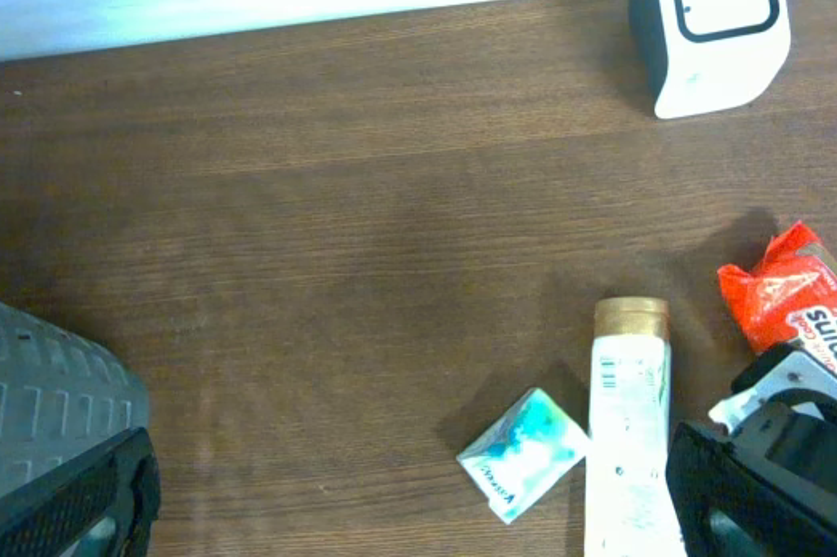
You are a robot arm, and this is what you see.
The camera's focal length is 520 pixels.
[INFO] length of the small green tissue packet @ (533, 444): 0.073m
